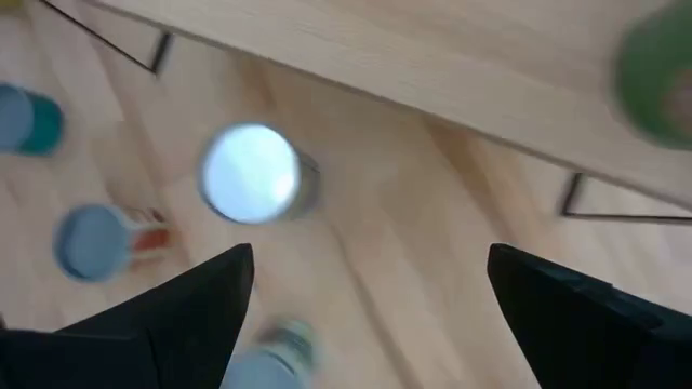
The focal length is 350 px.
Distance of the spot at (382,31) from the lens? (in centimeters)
17.3 centimetres.
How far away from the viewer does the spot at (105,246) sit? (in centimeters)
28.0 centimetres.
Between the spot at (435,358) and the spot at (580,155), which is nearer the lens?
The spot at (580,155).
